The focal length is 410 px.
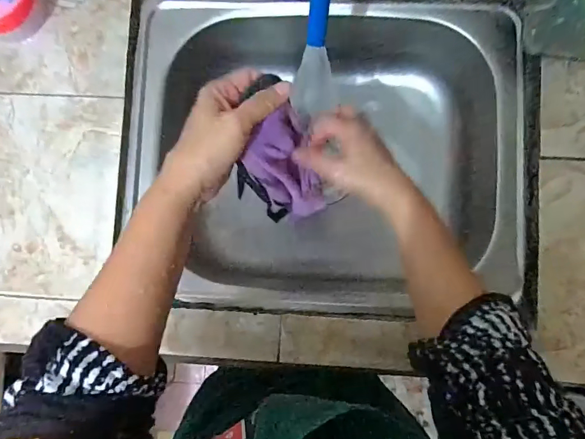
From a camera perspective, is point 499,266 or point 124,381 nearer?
point 124,381

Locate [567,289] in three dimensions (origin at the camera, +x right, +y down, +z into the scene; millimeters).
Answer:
(308, 78, 459)

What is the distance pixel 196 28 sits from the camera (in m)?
0.545

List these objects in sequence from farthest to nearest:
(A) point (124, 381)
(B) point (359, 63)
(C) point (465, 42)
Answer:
1. (B) point (359, 63)
2. (C) point (465, 42)
3. (A) point (124, 381)

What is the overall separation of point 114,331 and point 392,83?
519mm

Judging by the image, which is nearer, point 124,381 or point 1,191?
point 124,381

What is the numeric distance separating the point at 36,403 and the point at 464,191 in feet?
1.803

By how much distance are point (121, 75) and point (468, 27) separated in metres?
0.434

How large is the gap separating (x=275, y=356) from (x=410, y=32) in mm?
480

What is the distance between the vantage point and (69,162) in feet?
1.672

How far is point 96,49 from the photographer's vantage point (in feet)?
1.705

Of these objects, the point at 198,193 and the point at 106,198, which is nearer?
the point at 198,193

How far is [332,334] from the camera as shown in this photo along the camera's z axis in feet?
1.558

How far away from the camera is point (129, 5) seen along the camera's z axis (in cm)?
51.7

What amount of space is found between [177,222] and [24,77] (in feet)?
1.176

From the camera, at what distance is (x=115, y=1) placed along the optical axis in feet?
1.701

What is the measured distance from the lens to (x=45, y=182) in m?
0.511

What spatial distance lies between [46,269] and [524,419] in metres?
0.518

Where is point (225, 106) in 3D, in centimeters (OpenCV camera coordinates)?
(-5.5, -9.3, 34.4)

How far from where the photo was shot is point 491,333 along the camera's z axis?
0.328 meters

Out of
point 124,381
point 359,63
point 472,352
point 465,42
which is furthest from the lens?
point 359,63

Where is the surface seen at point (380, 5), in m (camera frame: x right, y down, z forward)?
(0.112, -0.271, 0.527)

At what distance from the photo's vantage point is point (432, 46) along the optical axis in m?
0.582
